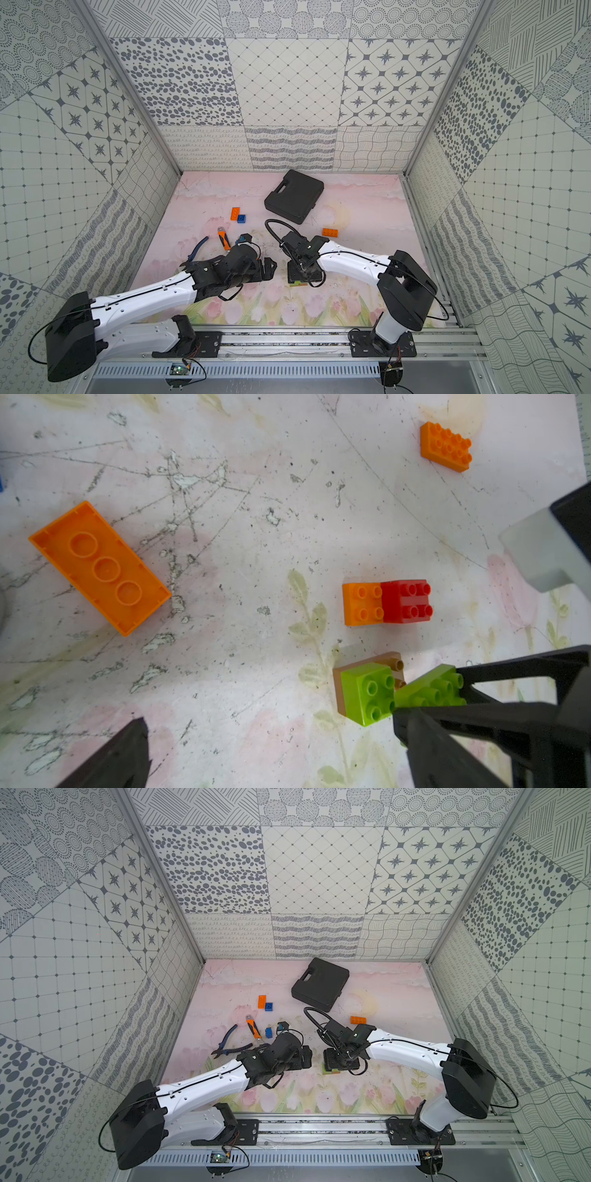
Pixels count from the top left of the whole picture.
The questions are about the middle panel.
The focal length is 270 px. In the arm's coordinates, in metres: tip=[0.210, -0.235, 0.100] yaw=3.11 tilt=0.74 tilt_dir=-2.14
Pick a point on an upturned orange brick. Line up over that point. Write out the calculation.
Upturned orange brick: pixel (100, 567)
Spot straight below the gripper: (222, 684)
Offset right in the image: about -0.070 m
Offset up in the image: about 0.065 m
Image right, in the arm's axes = (cos(yaw), sin(yaw)) = (cos(3.11), sin(3.11)) = (-1.000, 0.032)
Image up, in the arm's axes = (-sin(yaw), cos(yaw)) = (-0.032, -1.000)
Move = offset right * image right + offset up * image up = -0.070 * (-1.000, 0.032) + 0.065 * (-0.032, -1.000) = (0.068, -0.067) m
New position = tip + move = (0.210, -0.235) + (0.068, -0.067) = (0.278, -0.302) m
Distance to move = sqrt(0.068^2 + (-0.067)^2) = 0.095 m
Lined up to begin with (within 0.02 m)? 0.095 >= 0.02, so no
